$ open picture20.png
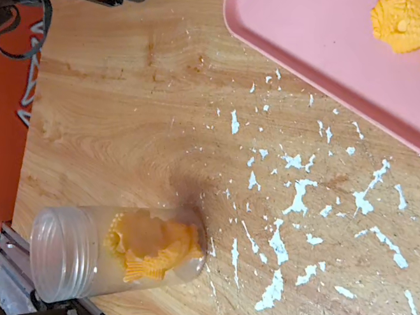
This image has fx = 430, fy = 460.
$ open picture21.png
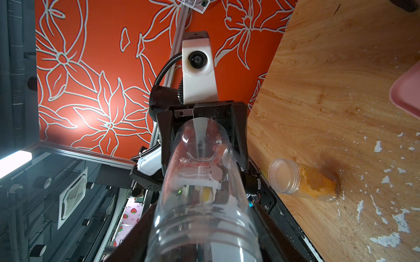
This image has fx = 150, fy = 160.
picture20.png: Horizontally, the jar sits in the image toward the left.
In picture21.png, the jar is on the right.
